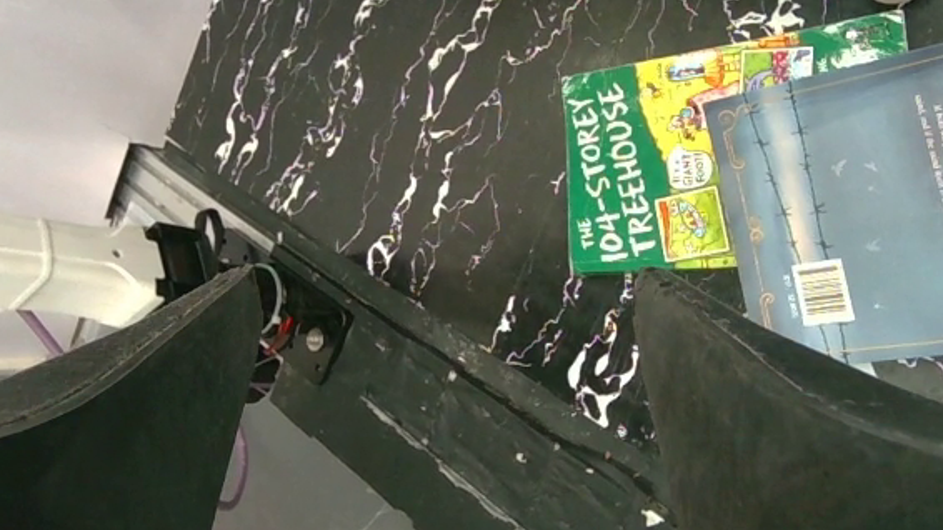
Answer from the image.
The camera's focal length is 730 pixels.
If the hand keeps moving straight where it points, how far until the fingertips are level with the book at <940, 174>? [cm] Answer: 13.8cm
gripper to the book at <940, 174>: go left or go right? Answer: right
